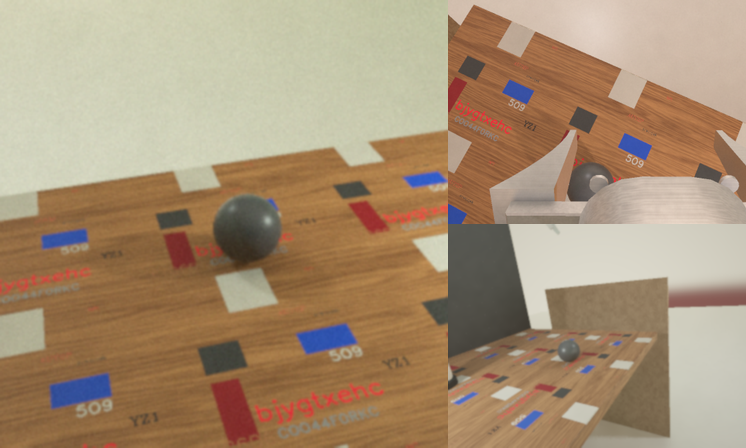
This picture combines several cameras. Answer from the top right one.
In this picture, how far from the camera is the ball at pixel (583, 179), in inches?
16.1 in
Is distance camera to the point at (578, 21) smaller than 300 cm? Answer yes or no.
yes
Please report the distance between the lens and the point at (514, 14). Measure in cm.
130.2 cm
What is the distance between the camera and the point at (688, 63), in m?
1.194 m
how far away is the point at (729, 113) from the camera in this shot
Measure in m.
1.142 m
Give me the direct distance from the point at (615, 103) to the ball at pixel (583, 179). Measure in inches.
5.5 in
